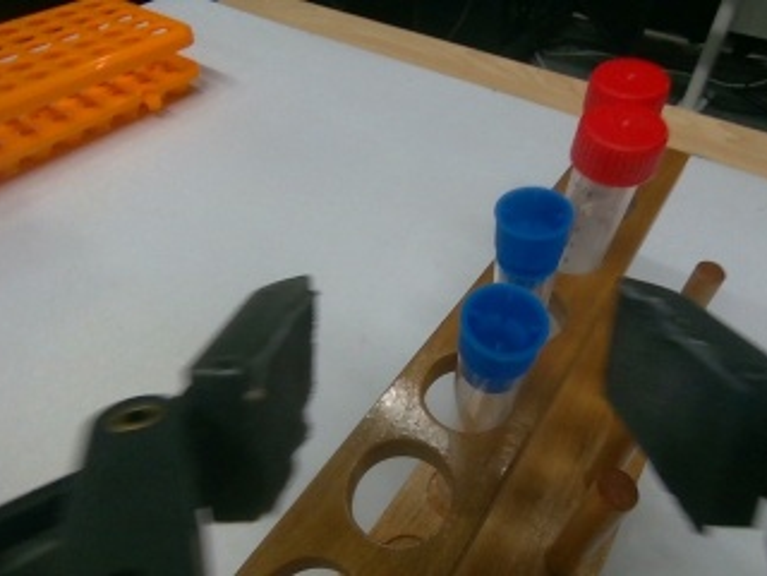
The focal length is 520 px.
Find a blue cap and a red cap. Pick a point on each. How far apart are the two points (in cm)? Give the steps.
Blue cap: at (504, 318), depth ≈ 9.9 cm
Red cap: at (619, 142), depth ≈ 11.9 cm
Gap across the image ≈ 4.9 cm
Depth gap = 11.9 - 9.9 = 2.0 cm
Total distance = sqrt(gap across the image^2 + depth gap^2) = sqrt(4.9^2 + 2.0^2) = 5.3 cm
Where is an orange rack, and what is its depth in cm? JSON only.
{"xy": [22, 87], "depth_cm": 32.0}
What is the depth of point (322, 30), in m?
0.54
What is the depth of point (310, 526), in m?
0.11
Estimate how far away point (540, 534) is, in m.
0.17
